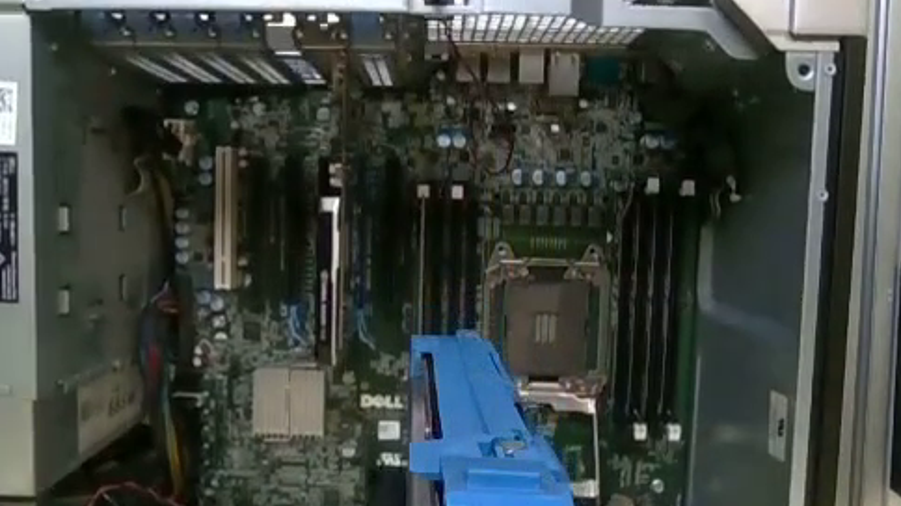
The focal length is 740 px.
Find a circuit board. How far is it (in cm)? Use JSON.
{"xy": [349, 222], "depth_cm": 39.6}
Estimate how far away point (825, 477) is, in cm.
31.9
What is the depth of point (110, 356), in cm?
39.0
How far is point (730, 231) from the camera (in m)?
0.417
